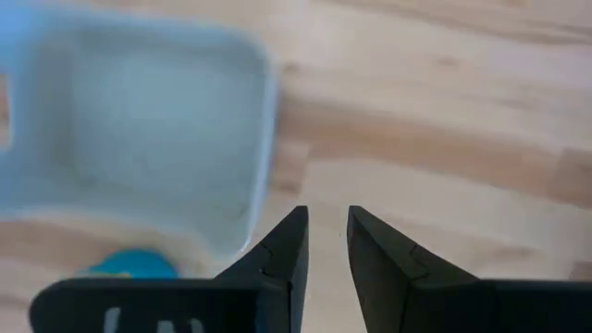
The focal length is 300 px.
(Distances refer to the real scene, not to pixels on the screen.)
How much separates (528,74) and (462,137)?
0.066m

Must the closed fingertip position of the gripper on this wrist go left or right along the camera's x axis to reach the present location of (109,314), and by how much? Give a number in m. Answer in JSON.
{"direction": "left", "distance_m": 0.033}

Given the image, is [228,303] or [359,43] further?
[359,43]

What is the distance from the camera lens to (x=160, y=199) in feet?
0.887

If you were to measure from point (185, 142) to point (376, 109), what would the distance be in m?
0.162

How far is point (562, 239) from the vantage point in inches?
9.78

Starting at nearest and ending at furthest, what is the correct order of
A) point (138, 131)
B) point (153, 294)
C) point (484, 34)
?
point (153, 294), point (484, 34), point (138, 131)

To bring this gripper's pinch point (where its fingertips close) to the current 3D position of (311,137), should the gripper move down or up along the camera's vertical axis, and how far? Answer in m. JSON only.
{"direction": "up", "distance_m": 0.044}

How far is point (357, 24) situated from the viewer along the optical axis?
230 millimetres

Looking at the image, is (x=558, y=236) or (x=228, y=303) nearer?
(x=228, y=303)

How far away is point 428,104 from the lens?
0.237 meters

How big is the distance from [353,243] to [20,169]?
9.94 inches

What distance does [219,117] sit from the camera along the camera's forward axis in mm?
251

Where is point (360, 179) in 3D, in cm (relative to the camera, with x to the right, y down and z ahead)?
(5.1, 1.0, 25.3)

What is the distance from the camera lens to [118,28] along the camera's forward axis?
23.9 cm

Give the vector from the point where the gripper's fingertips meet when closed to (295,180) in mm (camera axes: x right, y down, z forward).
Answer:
(-14, -8, 148)

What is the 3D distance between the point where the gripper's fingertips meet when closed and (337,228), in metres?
0.159

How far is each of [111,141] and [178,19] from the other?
4.69 inches

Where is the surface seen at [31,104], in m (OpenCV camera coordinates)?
(-0.203, -0.048, 0.227)

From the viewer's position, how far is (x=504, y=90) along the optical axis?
0.758 ft

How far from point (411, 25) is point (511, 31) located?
7.4 centimetres

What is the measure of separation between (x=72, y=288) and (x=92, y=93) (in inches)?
10.84

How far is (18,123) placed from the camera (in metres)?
0.232

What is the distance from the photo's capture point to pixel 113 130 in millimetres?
259

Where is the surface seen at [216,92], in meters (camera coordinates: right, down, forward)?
(-0.068, -0.062, 0.247)

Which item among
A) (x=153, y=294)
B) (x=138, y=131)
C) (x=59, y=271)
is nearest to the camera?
(x=153, y=294)
